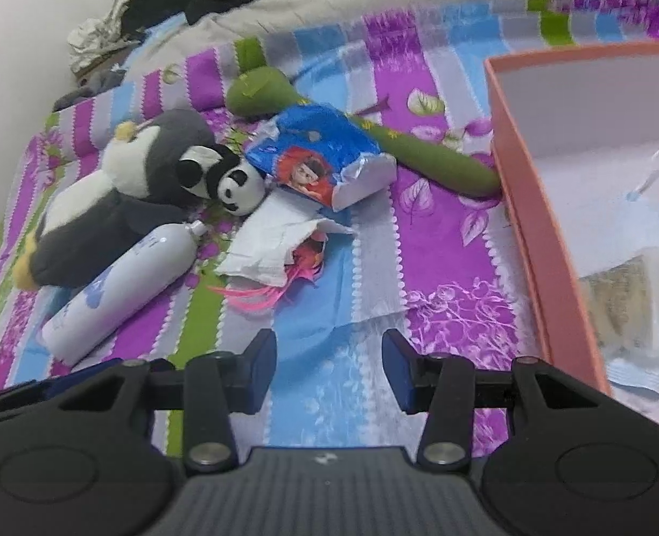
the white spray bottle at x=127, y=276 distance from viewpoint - 38.7 centimetres
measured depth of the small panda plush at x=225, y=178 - 39.9 centimetres
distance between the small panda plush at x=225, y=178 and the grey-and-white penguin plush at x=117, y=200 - 15.2 centimetres
